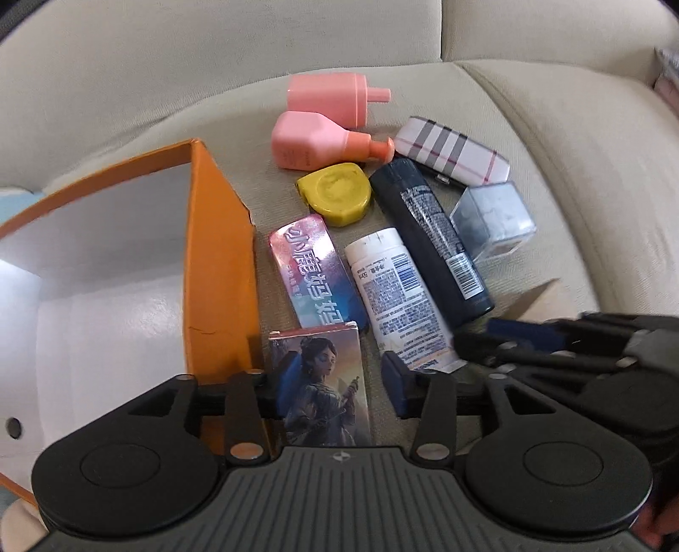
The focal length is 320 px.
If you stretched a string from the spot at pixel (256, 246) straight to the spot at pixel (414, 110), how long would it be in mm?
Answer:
202
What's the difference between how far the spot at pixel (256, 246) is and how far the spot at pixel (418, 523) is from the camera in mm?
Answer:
192
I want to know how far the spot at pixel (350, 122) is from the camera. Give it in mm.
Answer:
230
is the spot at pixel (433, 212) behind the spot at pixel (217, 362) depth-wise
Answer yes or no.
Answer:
Yes
